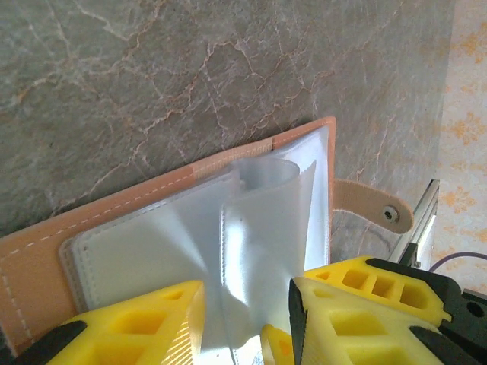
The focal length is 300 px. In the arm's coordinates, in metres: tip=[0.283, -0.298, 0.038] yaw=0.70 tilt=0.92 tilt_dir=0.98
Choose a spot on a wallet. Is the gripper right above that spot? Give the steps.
Wallet: at (236, 220)
Going straight down, the gripper lands at: (202, 274)
Offset right in the image ≈ 0.015 m
Offset up in the image ≈ 0.016 m
Image right, in the arm's axes = (cos(yaw), sin(yaw)) = (cos(0.70), sin(0.70)) = (0.765, 0.644)
Image up, in the arm's axes = (-sin(yaw), cos(yaw)) = (-0.644, 0.765)
Move = offset right × image right + offset up × image up = 0.015 × (0.765, 0.644) + 0.016 × (-0.644, 0.765) = (0.001, 0.022) m
New position = tip + move = (0.283, -0.298) + (0.001, 0.022) = (0.284, -0.276) m
Distance to move = √(0.001² + 0.022²) = 0.022 m
Lined up (within 0.02 m)? 0.022 ≥ 0.02, so no
